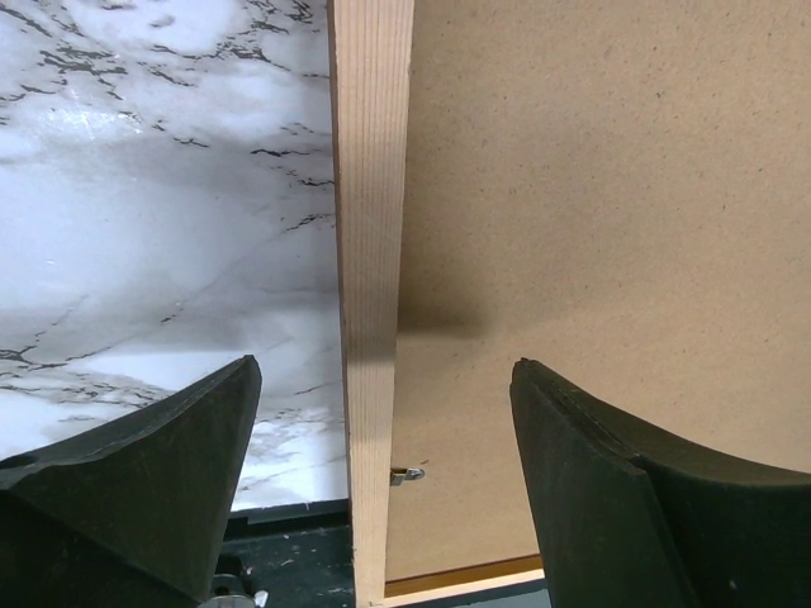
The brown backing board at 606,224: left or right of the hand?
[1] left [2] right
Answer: 2
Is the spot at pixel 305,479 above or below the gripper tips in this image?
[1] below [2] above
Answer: 1
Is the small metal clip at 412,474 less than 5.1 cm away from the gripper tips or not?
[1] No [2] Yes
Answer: 1
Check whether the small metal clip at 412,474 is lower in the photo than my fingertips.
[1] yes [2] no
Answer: 1
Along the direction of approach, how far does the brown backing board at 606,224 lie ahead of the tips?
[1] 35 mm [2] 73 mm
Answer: 1
